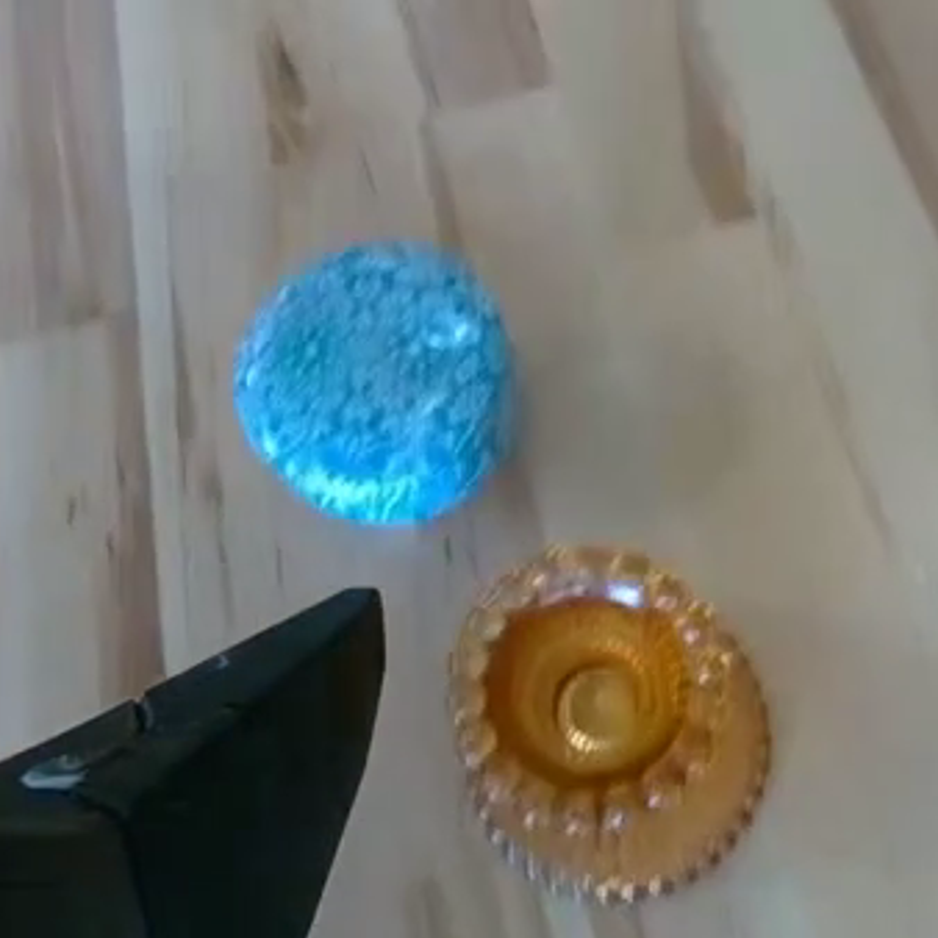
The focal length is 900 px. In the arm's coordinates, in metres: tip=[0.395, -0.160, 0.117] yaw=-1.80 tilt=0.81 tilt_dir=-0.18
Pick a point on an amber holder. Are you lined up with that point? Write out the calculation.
Amber holder: pixel (609, 709)
Where the gripper would land if it went straight down: (667, 768)
Error right in the image ≈ -0.012 m
Error up in the image ≈ 0.013 m
Image right, in the arm's axes = (cos(yaw), sin(yaw)) = (cos(-1.80), sin(-1.80)) = (-0.227, -0.974)
Image up, in the arm's axes = (-sin(yaw), cos(yaw)) = (0.974, -0.227)
Move = error right * image right + error up * image up = -0.012 * (-0.227, -0.974) + 0.013 * (0.974, -0.227) = (0.015, 0.009) m
New position = tip + move = (0.395, -0.160) + (0.015, 0.009) = (0.410, -0.151) m
Length of the move = sqrt(0.015^2 + 0.009^2) = 0.017 m
Lined up (within 0.02 m)? 0.017 < 0.02, so yes
